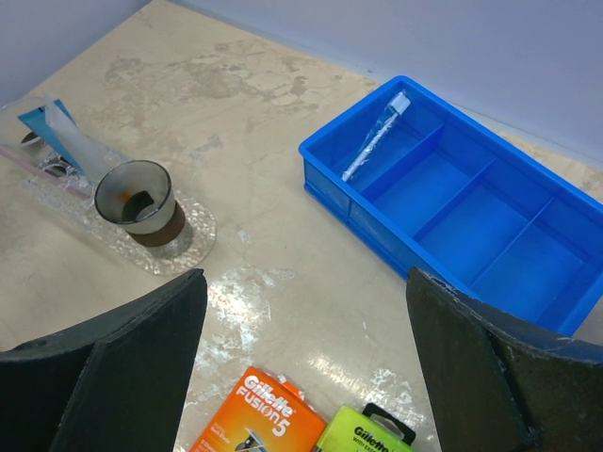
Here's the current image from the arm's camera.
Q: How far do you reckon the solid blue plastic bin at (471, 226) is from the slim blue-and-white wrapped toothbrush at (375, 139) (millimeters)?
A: 174 mm.
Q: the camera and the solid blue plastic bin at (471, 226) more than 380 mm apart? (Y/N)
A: Y.
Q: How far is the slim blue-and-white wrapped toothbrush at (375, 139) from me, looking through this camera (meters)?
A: 0.510 m.
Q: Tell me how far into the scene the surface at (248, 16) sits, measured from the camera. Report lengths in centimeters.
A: 71.0 cm.
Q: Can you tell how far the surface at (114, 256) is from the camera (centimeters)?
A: 48.5 cm.
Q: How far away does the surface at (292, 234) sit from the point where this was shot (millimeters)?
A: 495 mm.
